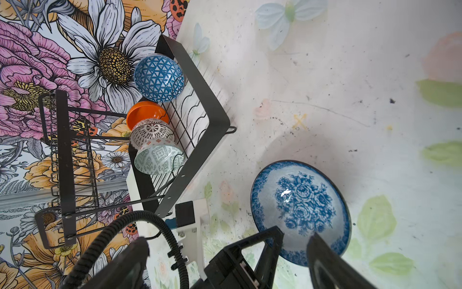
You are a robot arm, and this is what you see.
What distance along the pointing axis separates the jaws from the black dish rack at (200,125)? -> 31.0 centimetres.
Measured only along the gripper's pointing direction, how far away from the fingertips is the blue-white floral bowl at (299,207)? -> 11.5 centimetres.
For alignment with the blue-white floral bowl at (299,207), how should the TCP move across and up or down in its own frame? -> Right: 11.0 centimetres and down: 8.7 centimetres.
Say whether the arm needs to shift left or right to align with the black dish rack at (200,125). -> Left.
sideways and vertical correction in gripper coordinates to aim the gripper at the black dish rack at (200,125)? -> Left: 5.8 centimetres and down: 3.1 centimetres.
